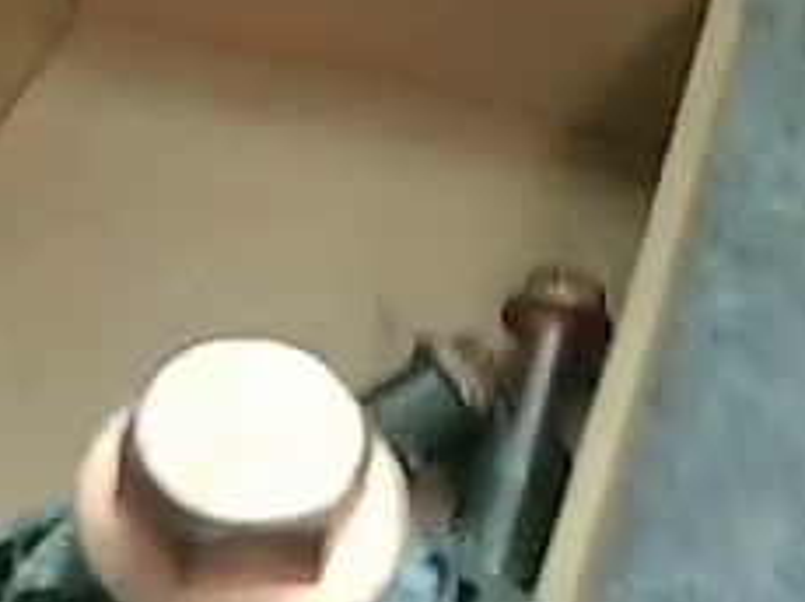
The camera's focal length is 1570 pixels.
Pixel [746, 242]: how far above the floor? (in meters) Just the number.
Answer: 0.000
